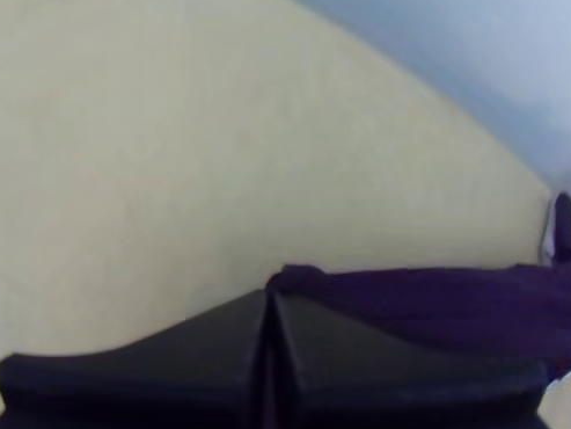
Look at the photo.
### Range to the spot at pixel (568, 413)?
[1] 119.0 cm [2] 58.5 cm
2

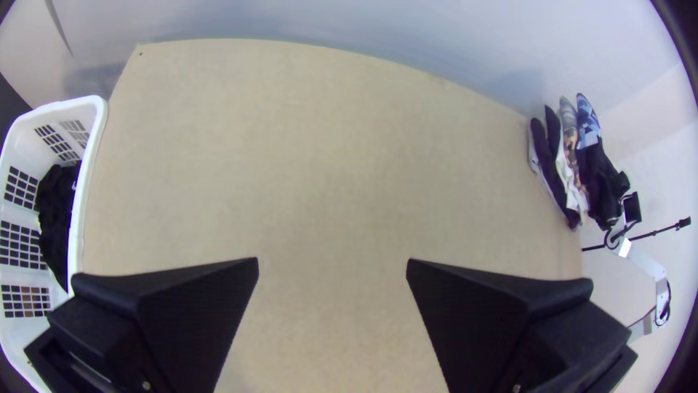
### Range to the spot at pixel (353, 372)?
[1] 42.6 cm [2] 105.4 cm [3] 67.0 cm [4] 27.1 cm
4

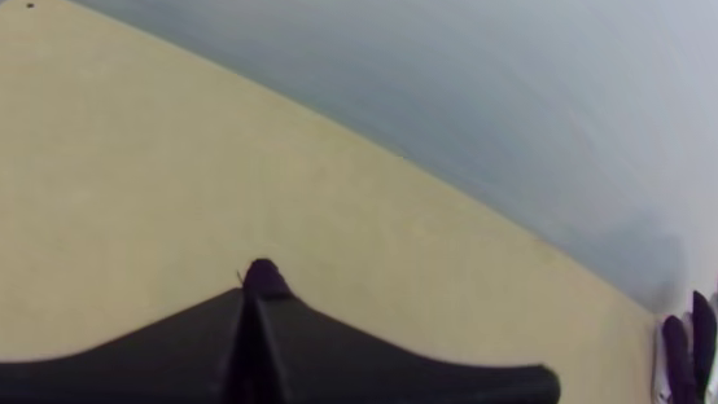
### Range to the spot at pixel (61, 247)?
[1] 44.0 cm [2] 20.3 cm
2

